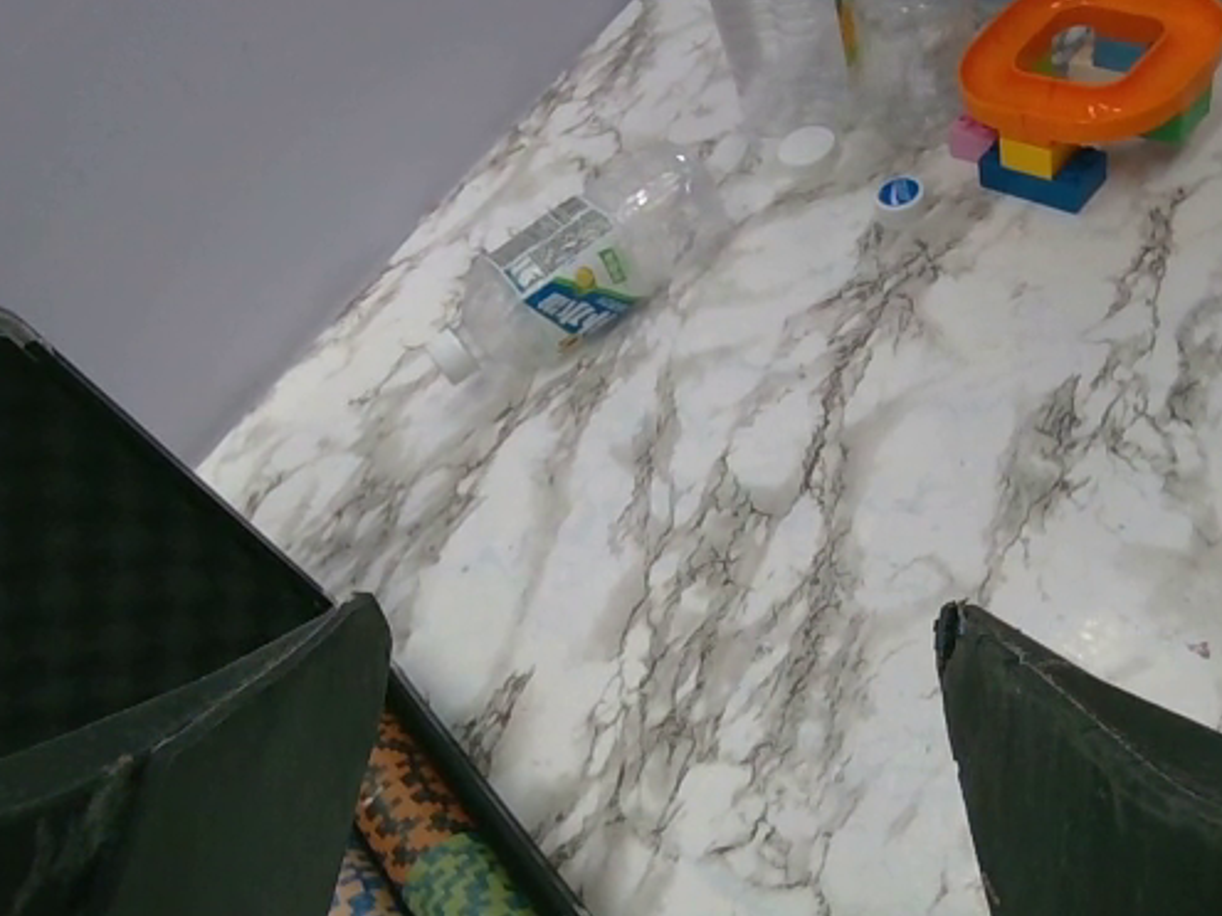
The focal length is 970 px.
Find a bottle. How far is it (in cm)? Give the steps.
Location: (606, 250)
Endpoints: (439, 370), (707, 175)
Size in the image = √((707 − 439)² + (370 − 175)²) = 331 px
True size ≈ 19.8 cm
Depth = focal length × true size / size in the image = 970 × 19.8 / 331 = 58.0 cm
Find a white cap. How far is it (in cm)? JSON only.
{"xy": [445, 349], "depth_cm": 56.5}
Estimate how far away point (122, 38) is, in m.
0.540
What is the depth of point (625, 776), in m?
0.433
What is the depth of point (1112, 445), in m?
0.453
